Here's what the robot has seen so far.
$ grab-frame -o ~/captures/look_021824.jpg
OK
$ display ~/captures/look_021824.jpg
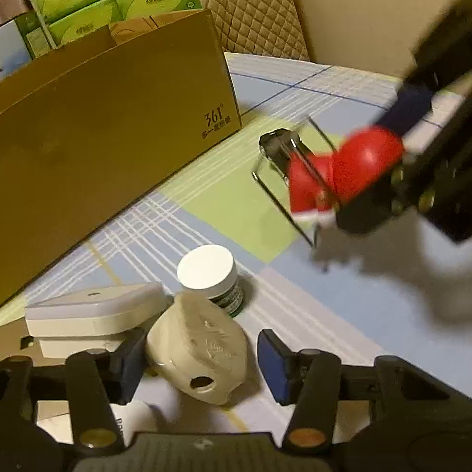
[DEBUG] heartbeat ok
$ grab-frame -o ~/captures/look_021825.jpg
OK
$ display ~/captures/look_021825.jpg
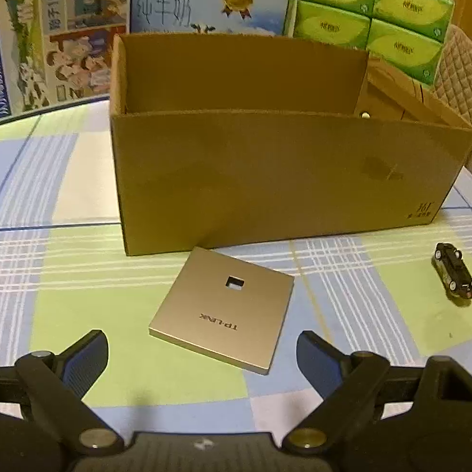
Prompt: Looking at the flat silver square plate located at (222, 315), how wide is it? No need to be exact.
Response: about 9 cm

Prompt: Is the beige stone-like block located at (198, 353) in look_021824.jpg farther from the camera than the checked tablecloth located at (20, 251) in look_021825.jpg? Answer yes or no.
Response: no

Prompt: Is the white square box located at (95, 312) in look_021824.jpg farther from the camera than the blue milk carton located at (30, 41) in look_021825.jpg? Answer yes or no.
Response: no

